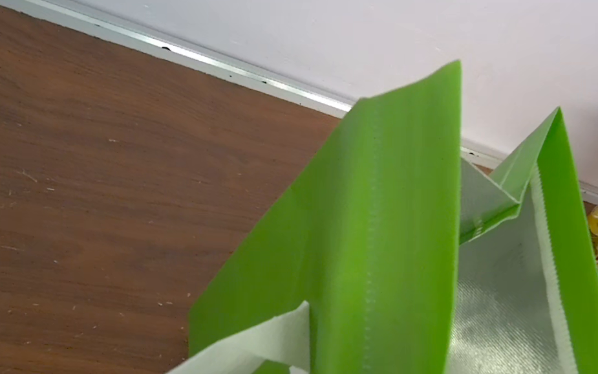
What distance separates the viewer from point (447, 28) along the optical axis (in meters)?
0.461

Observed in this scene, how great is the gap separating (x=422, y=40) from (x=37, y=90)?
13.61 inches

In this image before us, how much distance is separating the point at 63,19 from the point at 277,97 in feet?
0.615

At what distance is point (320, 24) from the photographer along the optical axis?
47.8 cm

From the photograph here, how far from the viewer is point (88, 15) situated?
476 millimetres

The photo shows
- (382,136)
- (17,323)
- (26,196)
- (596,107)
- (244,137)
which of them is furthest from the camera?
(596,107)

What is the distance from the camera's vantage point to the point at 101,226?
1.214 ft

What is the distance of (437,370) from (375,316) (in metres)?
0.022

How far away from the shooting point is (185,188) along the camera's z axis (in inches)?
15.99

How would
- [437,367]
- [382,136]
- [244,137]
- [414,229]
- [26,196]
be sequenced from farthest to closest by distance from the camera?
[244,137]
[26,196]
[382,136]
[414,229]
[437,367]

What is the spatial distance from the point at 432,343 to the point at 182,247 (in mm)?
311

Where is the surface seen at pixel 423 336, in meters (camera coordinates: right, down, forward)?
(0.028, 0.032, 0.092)

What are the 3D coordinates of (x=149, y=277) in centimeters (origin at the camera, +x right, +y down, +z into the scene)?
(-10.9, 6.8, 35.7)

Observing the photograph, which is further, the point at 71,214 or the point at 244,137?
the point at 244,137

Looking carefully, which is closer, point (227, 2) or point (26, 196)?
point (26, 196)

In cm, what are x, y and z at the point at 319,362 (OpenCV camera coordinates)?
(0.6, 4.6, 11.7)

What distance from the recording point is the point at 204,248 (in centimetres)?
38.1

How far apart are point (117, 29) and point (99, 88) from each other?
0.222 feet

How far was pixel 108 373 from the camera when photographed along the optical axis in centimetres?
31.3

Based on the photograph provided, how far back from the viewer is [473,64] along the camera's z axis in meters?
0.486

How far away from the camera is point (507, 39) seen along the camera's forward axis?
45.8cm

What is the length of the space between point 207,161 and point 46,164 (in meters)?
0.114

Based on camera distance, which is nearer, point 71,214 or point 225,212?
point 71,214
